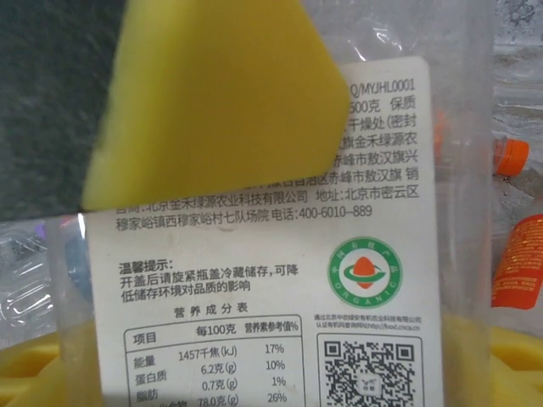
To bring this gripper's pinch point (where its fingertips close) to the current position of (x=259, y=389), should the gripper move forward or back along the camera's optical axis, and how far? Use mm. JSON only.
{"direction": "back", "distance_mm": 39}

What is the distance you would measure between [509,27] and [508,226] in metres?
0.30

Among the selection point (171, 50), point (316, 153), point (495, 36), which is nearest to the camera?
point (171, 50)

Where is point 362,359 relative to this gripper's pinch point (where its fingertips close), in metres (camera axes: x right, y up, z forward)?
(0.014, 0.010, -0.040)

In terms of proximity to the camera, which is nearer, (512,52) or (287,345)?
(287,345)

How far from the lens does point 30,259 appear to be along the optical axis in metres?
0.38

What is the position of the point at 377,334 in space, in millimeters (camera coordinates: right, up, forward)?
(17, -21, 53)

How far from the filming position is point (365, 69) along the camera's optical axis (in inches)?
2.14

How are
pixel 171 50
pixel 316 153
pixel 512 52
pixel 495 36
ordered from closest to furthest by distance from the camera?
pixel 171 50
pixel 316 153
pixel 512 52
pixel 495 36

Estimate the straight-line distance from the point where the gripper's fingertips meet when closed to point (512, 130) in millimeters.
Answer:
342

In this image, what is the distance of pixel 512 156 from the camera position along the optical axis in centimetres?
26.5

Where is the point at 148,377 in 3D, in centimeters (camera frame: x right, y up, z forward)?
(-2.1, -2.9, 5.5)

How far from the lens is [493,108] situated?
1.119 ft

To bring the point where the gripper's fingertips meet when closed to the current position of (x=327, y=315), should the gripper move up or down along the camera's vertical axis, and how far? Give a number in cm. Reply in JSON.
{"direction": "up", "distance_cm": 1.7}

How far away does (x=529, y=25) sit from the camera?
398mm

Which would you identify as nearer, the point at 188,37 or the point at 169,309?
the point at 188,37

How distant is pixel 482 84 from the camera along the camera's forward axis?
1.170ft

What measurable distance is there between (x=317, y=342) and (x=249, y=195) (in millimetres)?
27

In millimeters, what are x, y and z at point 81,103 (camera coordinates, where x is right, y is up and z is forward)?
(-17, 9, 29)

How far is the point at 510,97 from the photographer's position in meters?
0.35

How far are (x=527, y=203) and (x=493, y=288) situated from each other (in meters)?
0.09

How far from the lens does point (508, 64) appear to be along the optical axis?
377 millimetres

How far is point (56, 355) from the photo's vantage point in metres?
0.07

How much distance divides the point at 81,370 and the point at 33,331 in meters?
0.33

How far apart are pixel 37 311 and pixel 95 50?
15.54 inches

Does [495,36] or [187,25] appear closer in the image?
[187,25]

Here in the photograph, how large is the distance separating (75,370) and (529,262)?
280mm
